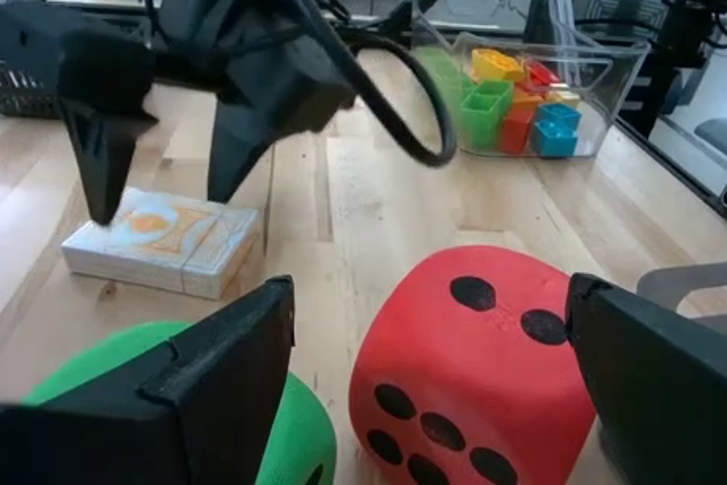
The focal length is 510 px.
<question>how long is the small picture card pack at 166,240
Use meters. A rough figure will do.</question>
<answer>0.10 m</answer>
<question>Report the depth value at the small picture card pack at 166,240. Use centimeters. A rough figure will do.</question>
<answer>30 cm</answer>
